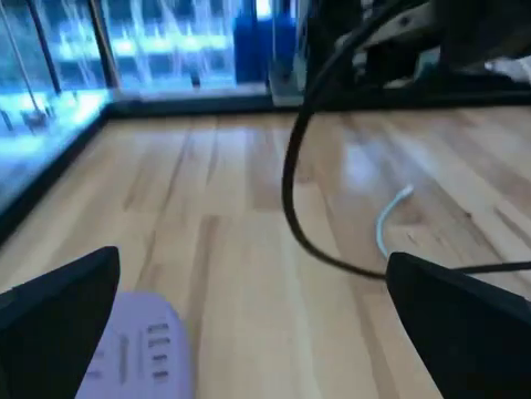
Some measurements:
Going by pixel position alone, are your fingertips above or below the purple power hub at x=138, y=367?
above
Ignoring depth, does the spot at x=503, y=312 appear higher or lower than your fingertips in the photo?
lower
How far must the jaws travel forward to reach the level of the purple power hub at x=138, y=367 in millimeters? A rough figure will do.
59 mm
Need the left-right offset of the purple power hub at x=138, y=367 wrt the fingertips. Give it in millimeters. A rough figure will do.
56 mm left
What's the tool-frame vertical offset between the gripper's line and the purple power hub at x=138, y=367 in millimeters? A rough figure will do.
98 mm down
